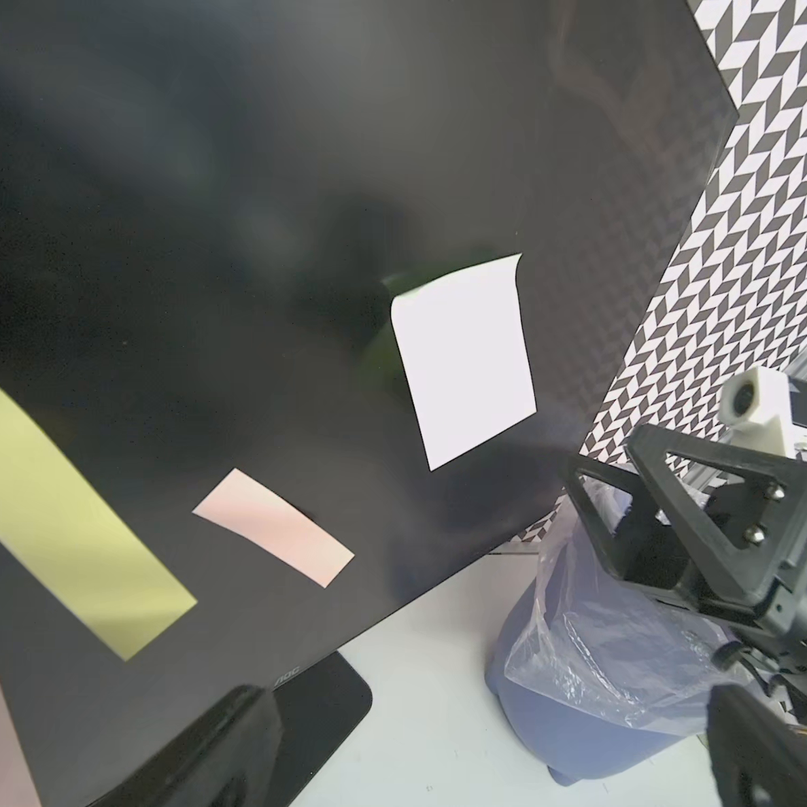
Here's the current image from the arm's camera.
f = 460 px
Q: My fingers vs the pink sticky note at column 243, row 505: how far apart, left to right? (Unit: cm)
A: 8cm to the left
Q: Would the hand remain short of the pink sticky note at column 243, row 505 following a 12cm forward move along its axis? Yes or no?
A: no
